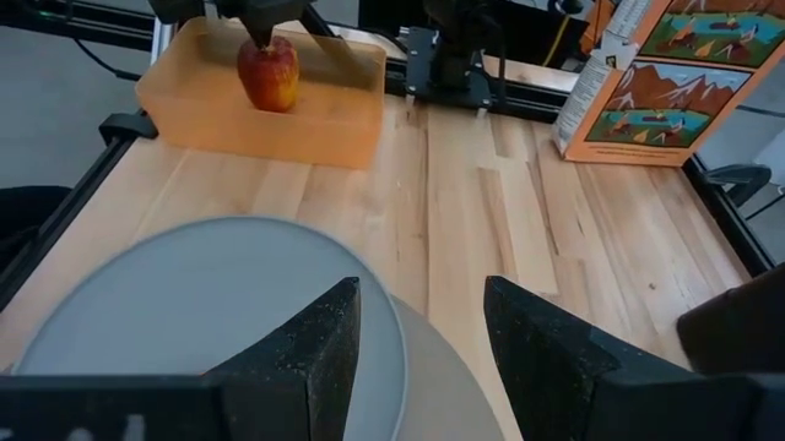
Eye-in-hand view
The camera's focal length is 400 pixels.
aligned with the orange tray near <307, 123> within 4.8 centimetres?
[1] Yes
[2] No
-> [2]
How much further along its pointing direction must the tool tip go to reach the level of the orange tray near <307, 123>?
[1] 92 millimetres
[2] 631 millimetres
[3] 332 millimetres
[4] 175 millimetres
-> [3]
